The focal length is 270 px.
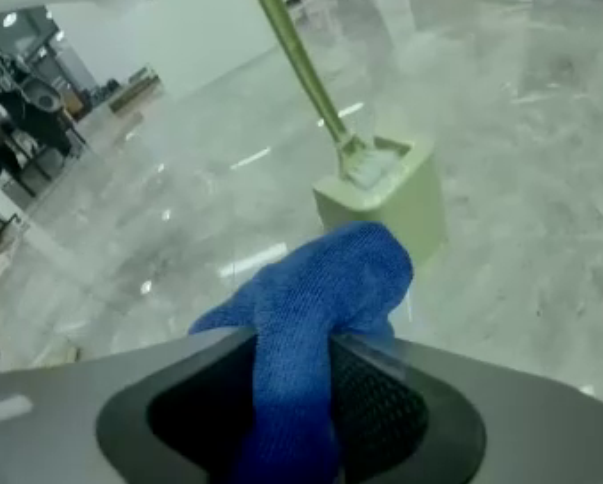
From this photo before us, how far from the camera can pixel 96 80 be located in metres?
4.760

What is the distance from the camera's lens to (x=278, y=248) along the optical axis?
1.130ft

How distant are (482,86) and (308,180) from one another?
0.342m

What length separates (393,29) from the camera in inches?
27.37

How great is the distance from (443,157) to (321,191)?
208 mm

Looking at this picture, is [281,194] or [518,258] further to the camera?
[281,194]

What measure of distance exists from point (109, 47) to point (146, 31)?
5763 millimetres

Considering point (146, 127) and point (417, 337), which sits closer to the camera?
point (417, 337)

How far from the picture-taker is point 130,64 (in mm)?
4722

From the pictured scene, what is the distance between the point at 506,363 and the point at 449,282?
0.084 metres

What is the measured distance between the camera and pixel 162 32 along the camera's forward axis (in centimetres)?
106.1

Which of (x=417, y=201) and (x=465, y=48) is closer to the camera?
(x=417, y=201)

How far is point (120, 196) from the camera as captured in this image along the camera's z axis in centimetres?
75.7

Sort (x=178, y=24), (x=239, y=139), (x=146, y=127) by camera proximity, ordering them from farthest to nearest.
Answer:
(x=146, y=127)
(x=178, y=24)
(x=239, y=139)

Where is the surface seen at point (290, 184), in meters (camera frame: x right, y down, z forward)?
(-0.017, -0.091, 0.413)

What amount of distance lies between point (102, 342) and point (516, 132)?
0.684 metres

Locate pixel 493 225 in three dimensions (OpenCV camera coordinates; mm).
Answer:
(191, -11, 235)

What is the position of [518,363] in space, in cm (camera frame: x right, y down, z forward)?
(16.1, 9.8, 16.7)

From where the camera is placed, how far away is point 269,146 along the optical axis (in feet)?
1.704

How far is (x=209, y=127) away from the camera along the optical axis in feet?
2.537

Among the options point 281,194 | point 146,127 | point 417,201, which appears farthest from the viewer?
point 146,127

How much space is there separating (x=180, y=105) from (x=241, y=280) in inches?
51.67

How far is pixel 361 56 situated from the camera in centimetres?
64.0
